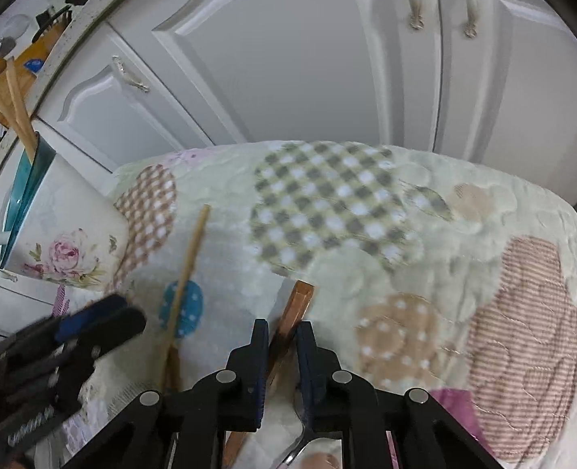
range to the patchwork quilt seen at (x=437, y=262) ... 114 mm
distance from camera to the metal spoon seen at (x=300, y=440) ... 96 mm
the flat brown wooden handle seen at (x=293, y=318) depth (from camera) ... 121 mm
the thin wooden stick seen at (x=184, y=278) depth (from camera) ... 160 mm
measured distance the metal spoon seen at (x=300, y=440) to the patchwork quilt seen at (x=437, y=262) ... 118 mm
